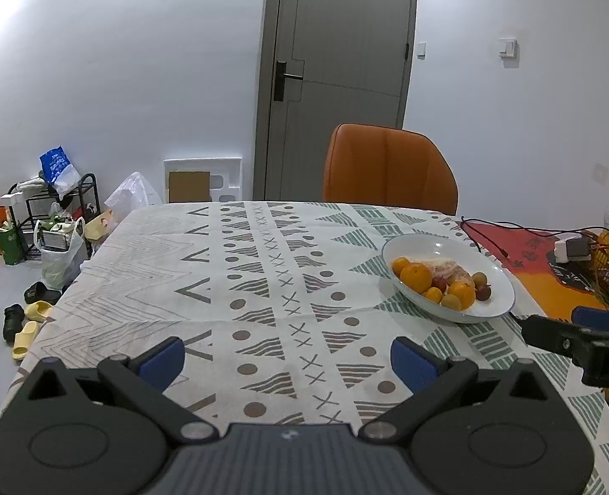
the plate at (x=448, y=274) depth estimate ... 0.415 metres.
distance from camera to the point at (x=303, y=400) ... 0.245 metres.
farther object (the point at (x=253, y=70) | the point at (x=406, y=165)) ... The point at (x=253, y=70).
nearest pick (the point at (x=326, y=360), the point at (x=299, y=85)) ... The point at (x=326, y=360).
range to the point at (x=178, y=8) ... 1.227 metres.
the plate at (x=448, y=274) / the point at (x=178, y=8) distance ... 1.802 metres.
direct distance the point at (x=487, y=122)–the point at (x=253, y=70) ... 1.208 metres.
